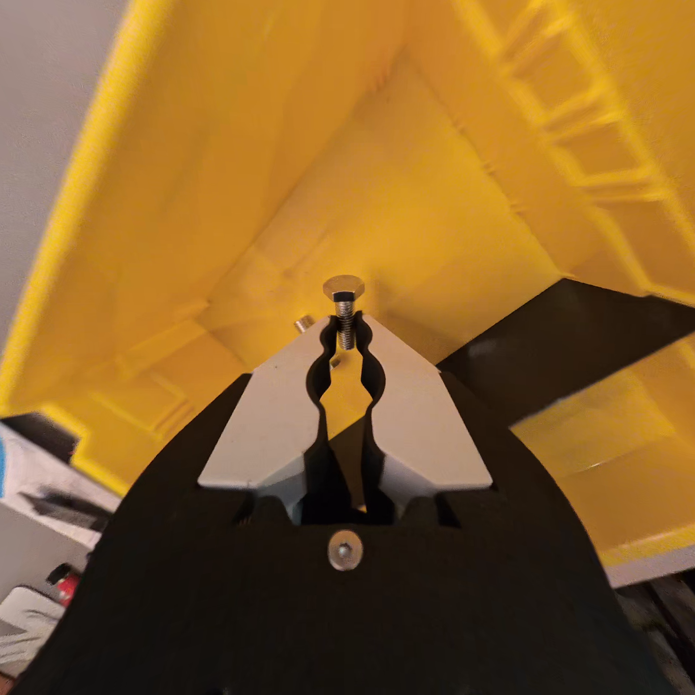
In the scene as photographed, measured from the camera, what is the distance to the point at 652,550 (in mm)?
161

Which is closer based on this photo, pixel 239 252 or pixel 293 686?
pixel 293 686

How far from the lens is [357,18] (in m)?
0.087

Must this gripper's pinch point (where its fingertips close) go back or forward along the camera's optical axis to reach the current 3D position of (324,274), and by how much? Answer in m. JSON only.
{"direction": "forward", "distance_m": 0.019}

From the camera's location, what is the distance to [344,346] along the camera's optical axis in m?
0.148

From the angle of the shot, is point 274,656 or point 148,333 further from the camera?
point 148,333

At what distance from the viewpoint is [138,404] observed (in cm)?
14.8

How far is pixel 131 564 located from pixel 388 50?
0.175 meters

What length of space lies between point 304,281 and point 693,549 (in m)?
0.352

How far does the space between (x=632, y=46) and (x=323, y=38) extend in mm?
75

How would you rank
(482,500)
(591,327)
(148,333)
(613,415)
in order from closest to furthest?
(482,500)
(591,327)
(148,333)
(613,415)

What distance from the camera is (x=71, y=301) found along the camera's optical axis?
0.093 m

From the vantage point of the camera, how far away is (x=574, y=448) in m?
0.196

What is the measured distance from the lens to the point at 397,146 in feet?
0.452

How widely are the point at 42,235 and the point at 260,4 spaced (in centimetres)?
22.4

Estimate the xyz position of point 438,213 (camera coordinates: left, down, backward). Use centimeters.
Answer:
(-4.6, -6.8, -14.8)

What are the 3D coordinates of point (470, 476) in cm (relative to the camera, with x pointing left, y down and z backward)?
(-2.7, 2.9, -6.5)

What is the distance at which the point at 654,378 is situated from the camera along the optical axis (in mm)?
152

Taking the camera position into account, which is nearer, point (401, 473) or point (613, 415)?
point (401, 473)

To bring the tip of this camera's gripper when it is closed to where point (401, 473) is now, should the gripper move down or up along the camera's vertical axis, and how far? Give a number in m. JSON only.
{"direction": "down", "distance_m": 0.044}

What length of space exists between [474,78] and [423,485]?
0.417 ft

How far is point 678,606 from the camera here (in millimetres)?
1243

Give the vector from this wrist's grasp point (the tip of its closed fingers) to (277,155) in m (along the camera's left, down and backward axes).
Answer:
(0.028, -0.061, 0.035)

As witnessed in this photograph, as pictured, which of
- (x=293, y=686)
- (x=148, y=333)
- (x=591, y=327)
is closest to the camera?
(x=293, y=686)

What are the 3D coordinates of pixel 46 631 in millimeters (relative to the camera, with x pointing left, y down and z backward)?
(563, 530, -544)

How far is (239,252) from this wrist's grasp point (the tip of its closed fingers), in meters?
0.074

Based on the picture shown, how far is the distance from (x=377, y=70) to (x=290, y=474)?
0.153 meters
